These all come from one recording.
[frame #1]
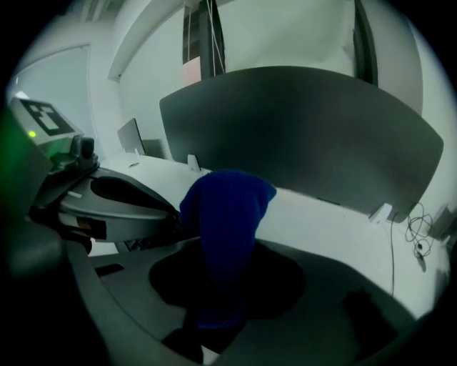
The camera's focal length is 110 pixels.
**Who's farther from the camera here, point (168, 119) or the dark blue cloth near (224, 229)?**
That's point (168, 119).

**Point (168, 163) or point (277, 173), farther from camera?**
My answer is point (168, 163).

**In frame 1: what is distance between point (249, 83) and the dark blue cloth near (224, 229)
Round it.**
Estimated: 23 cm.

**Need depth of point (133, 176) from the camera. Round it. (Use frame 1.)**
38 cm, roughly.

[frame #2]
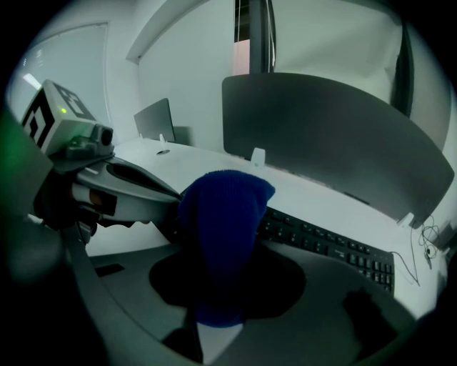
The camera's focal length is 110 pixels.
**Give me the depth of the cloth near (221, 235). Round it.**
7 cm or so.

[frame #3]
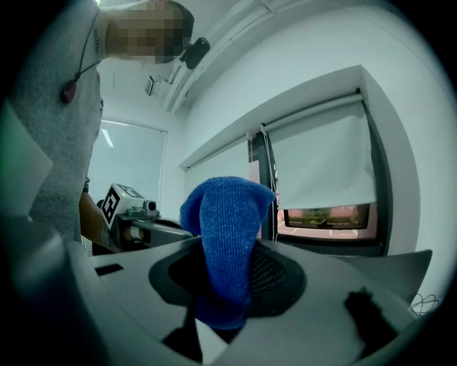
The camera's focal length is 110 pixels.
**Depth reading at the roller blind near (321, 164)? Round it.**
Looks like 53 cm.

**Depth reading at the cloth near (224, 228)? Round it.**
8 cm.

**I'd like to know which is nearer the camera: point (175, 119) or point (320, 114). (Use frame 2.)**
That's point (320, 114).

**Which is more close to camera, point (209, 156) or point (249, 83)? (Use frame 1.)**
It looks like point (249, 83) is nearer.

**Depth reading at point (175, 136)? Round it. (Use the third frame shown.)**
161 cm from the camera.

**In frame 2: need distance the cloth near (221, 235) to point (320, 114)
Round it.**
Roughly 28 cm.

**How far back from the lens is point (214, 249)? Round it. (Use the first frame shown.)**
Roughly 6 cm.

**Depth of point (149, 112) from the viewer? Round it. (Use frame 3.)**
135 cm, roughly.

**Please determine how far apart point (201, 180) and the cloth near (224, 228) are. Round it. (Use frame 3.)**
Estimated: 121 cm.

